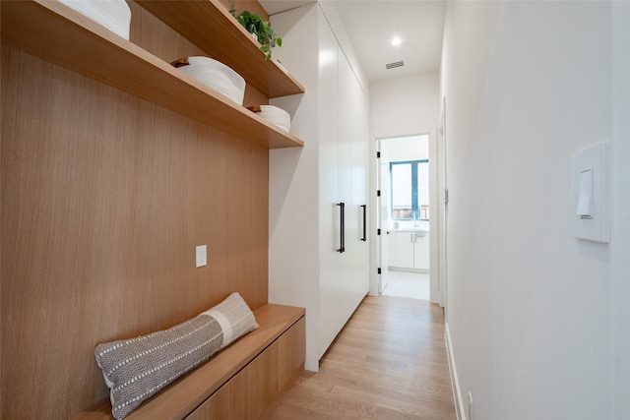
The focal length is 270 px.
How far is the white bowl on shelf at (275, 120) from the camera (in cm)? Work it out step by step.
Edges: (259, 107), (291, 123)
True span ~ 23.0 cm
Span in the image = sqrt((291 - 259)**2 + (123 - 107)**2) = 36 px
Distance from the camera = focal length * true span / span in the image = 270 * 23.0 / 36 = 172.5 cm
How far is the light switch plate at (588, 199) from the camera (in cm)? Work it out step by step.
Edges: (589, 146), (591, 241)
True span ~ 12.6 cm
Span in the image = sqrt((591 - 589)**2 + (241 - 146)**2) = 95 px
Distance from the camera = focal length * true span / span in the image = 270 * 12.6 / 95 = 35.8 cm
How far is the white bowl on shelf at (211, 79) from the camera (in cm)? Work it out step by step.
Edges: (171, 63), (243, 104)
True span ~ 37.8 cm
Span in the image = sqrt((243 - 171)**2 + (104 - 63)**2) = 83 px
Distance from the camera = focal length * true span / span in the image = 270 * 37.8 / 83 = 123.0 cm
